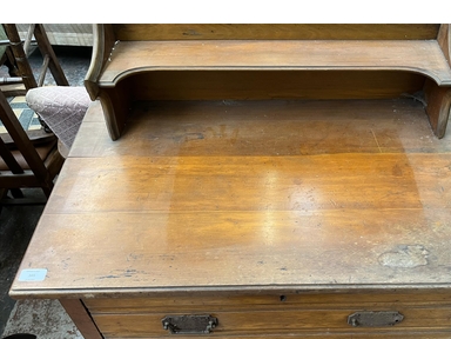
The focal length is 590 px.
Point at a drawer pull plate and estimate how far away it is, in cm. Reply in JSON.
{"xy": [190, 324], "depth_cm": 114.0}
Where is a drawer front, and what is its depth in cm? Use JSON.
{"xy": [271, 303], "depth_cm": 111.1}
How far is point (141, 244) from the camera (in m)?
1.063
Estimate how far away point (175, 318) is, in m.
1.123
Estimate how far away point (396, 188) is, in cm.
115.6
